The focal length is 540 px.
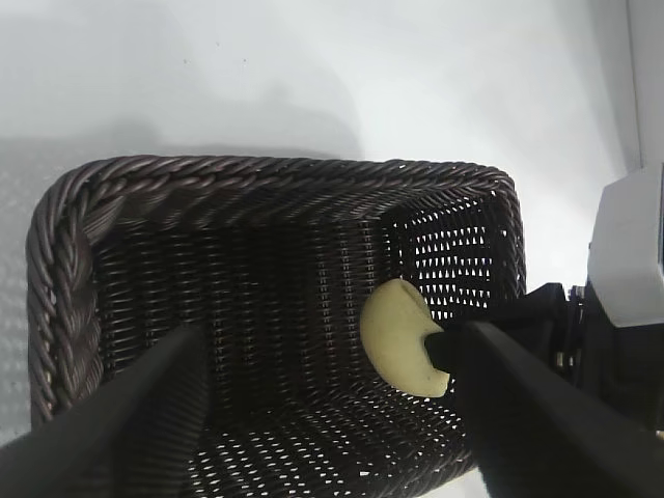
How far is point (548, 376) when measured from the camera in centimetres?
9.4

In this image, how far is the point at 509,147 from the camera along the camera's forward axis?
1.697 feet

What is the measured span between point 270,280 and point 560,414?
0.940ft

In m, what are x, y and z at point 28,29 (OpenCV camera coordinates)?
(-0.165, -0.109, 0.287)

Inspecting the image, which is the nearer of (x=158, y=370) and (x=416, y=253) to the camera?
(x=158, y=370)

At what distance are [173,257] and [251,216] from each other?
0.053 m

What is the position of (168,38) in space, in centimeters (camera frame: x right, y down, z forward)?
(-10.4, -12.0, 33.0)

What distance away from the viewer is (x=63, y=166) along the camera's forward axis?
0.296 meters

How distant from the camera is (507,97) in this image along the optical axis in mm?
517

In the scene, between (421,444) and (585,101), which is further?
(585,101)

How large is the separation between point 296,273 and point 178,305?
8.2 centimetres

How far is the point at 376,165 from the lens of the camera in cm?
28.2

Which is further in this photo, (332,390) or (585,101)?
(585,101)

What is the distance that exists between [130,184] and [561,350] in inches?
8.17

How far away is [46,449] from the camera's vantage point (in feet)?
0.235

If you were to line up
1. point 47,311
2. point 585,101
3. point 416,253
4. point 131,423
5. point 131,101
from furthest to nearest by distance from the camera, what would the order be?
point 585,101 → point 416,253 → point 131,101 → point 47,311 → point 131,423

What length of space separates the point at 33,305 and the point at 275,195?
0.393ft

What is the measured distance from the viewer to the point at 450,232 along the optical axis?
1.228 feet

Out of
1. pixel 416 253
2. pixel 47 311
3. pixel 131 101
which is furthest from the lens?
pixel 416 253

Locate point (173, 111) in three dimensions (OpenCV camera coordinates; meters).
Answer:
(-0.102, -0.076, 0.331)

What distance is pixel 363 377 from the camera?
39.5cm

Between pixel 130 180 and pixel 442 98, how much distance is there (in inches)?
12.55

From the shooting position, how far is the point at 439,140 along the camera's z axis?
46.3 centimetres
